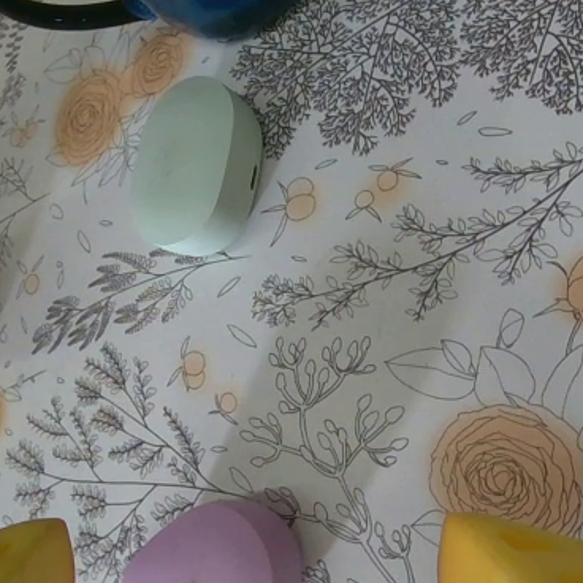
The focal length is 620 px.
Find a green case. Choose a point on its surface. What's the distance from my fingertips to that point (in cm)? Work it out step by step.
Where the fingertips would meet: at (256, 547), depth: about 9.3 cm
Green case: at (197, 163), depth: about 20.0 cm
Forward = object depth - fingertip depth = 20.0 - 9.3 = 10.7 cm
Right of the fingertips: about -1.8 cm
Down from the fingertips: about -8.3 cm
Straight-line distance = sqrt(forward^2 + right^2 + down^2) = sqrt(10.7^2 + (-1.8)^2 + (-8.3)^2) = 13.7 cm
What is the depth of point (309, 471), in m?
0.191
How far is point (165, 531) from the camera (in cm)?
18.7
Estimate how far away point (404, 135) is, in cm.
19.1
